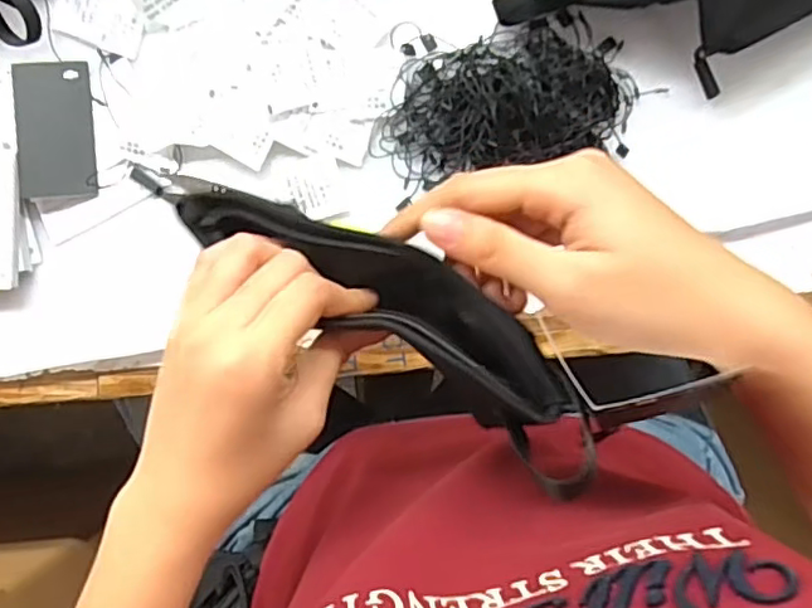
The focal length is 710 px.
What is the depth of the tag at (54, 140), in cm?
47.3
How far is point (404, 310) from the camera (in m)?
0.284
